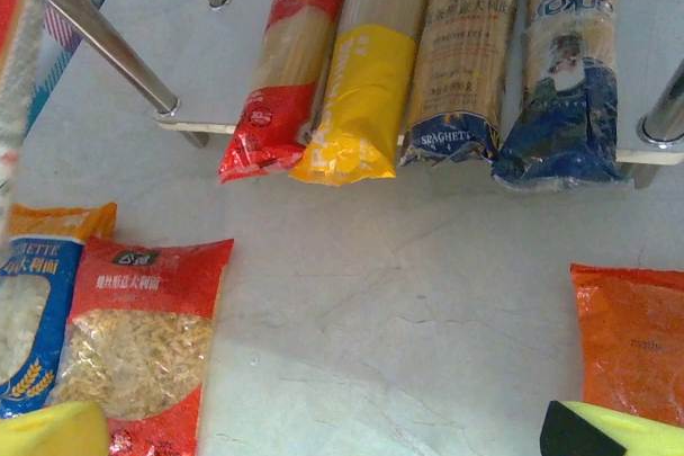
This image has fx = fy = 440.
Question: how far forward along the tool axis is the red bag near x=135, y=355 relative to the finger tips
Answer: I'd say 26.6 cm.

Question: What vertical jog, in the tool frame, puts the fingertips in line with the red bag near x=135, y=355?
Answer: It's 19.5 cm down.

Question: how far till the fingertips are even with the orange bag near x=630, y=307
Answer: About 18.2 cm along the axis.

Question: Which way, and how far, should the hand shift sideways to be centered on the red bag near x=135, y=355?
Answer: About 17.7 cm left, I think.

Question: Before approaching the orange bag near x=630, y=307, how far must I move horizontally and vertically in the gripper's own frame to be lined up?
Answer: Move 20.7 cm right and 8.7 cm down.

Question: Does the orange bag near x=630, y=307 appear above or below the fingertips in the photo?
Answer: The orange bag near x=630, y=307 appears above the fingertips in the photo.

